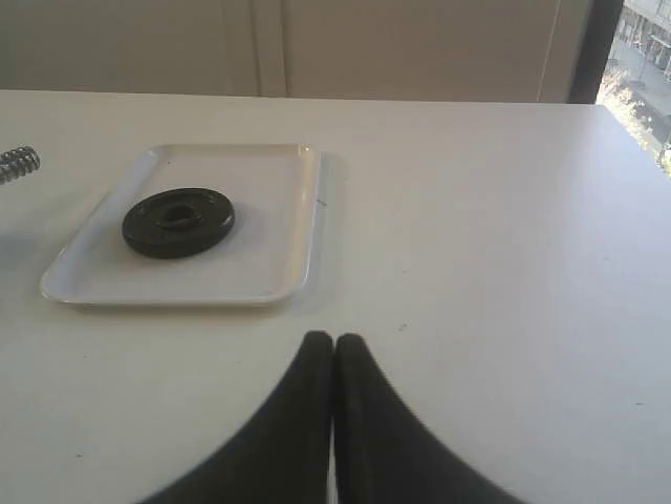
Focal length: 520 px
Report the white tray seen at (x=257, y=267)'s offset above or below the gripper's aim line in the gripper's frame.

0.094 m down

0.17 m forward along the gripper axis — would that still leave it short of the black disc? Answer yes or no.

Yes

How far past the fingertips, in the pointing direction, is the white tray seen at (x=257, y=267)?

0.259 m

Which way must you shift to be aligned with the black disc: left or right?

Left

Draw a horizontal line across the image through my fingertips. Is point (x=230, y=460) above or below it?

Below

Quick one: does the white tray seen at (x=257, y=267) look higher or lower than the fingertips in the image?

Higher

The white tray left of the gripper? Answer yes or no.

Yes

